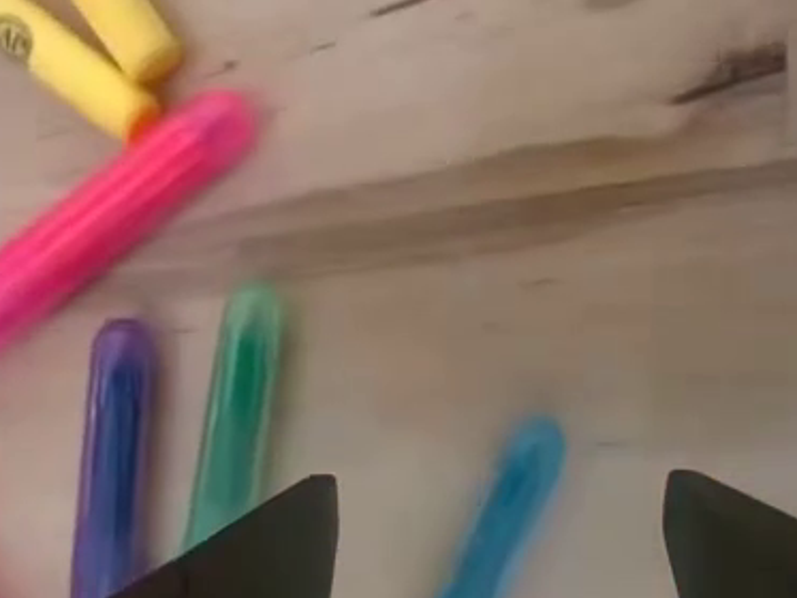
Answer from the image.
**Question:** Which direction, right or left from the camera's perspective, does the green marker at x=229, y=470 travel if someone pushes it directly toward the pink marker at x=11, y=285?
**Answer:** left

**Question:** For the pink marker at x=11, y=285 to be kept by the crop, which half of the frame should be trimmed off, right or left?
**Answer:** right

